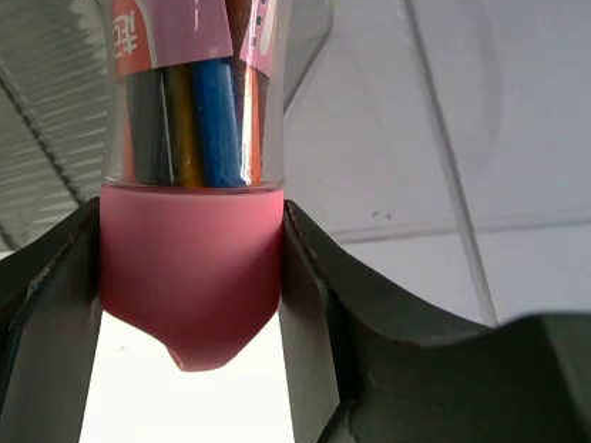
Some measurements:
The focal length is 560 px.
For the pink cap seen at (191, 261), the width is 4 centimetres.
